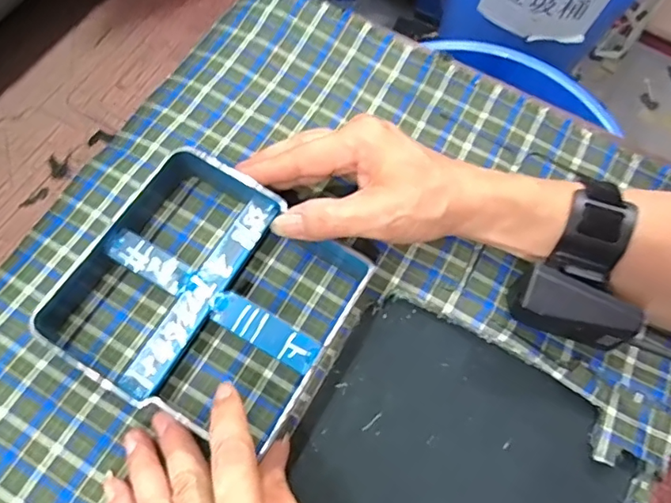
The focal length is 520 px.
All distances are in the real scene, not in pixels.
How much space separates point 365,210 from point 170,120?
177 millimetres

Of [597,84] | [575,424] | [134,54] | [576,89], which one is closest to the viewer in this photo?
[575,424]

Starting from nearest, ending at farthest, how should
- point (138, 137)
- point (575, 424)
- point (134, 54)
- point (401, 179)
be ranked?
point (401, 179)
point (575, 424)
point (138, 137)
point (134, 54)

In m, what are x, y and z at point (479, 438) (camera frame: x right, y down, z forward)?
(0.088, 0.115, 0.323)

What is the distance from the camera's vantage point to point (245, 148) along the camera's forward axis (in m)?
0.375

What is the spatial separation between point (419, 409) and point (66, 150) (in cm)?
30.7

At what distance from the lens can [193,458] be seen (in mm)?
269

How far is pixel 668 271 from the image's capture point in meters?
0.320

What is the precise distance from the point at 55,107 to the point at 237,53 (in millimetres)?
145

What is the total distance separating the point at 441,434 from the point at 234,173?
8.14 inches

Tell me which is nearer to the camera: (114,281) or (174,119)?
(114,281)

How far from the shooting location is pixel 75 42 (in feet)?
1.341

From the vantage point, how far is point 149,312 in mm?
320

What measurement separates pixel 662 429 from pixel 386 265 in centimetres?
19.5

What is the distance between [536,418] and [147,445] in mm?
233

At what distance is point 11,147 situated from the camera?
14.49 inches

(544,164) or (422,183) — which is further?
(544,164)

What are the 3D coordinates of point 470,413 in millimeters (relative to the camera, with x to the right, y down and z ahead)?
(84, 101, 328)

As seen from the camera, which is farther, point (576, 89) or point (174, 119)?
point (576, 89)

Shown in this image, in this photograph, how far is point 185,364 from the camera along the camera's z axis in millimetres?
314

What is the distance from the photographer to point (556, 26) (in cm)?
134.6

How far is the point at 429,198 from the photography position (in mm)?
304

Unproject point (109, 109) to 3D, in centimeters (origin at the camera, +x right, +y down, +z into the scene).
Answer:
(-17.4, -10.9, 39.2)
